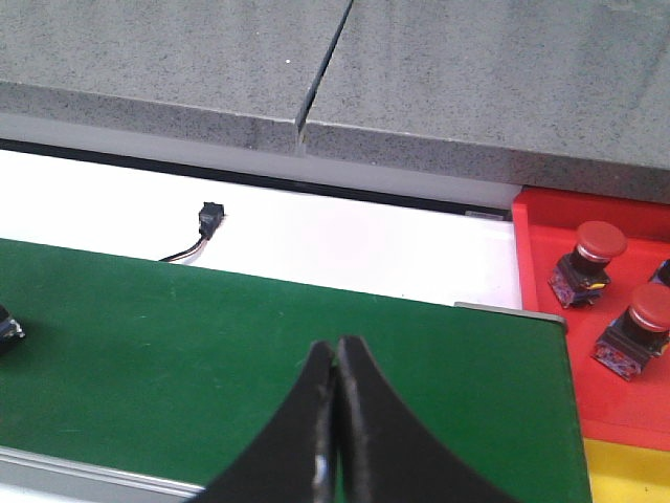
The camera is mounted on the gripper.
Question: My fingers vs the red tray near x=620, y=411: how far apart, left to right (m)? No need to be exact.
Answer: 0.21 metres right

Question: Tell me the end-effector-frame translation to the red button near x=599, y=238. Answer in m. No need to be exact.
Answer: 0.20 metres right, then 0.07 metres down, then 0.29 metres forward

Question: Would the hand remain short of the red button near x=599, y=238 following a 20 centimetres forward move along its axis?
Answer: Yes

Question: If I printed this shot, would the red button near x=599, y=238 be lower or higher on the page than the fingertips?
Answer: Higher

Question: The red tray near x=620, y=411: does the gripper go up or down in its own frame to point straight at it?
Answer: Down

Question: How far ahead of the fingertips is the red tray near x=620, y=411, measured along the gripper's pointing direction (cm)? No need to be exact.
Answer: 22 centimetres

